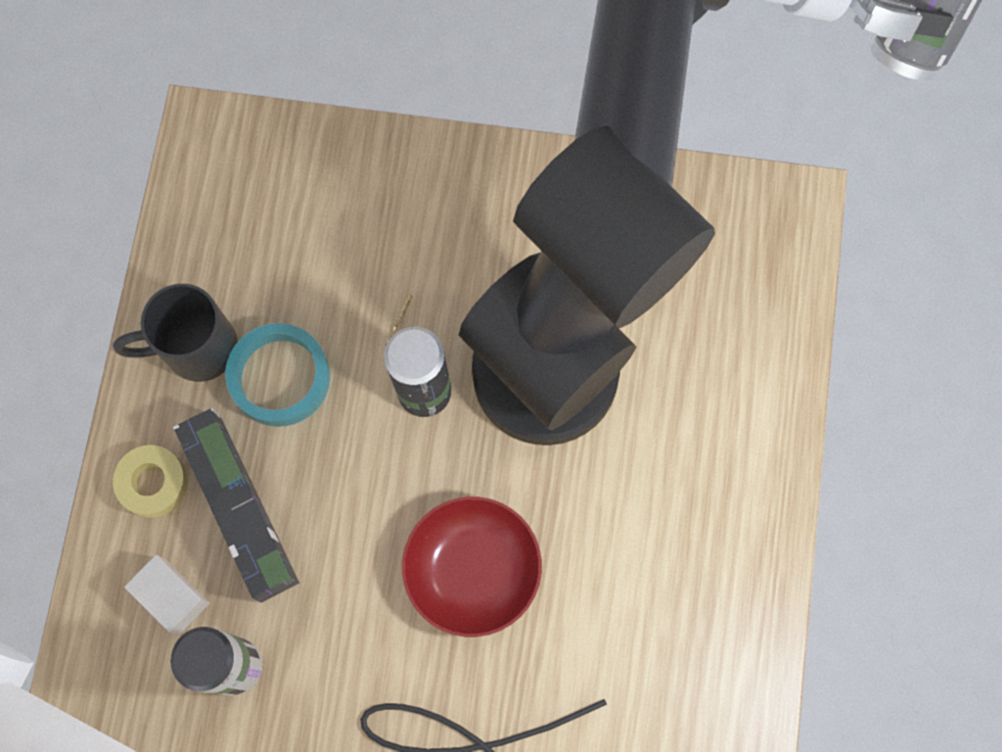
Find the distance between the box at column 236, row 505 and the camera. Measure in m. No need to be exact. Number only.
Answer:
1.2
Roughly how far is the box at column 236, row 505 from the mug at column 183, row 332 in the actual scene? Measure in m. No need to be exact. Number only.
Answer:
0.2
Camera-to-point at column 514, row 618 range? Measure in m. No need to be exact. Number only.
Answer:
1.2
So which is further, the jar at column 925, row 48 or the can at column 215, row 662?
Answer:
jar
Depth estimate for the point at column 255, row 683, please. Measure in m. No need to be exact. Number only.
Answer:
1.2
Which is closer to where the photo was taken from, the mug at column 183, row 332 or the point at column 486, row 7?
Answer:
mug at column 183, row 332
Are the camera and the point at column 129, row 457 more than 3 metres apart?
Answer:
no
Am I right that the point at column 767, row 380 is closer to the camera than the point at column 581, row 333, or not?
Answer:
no
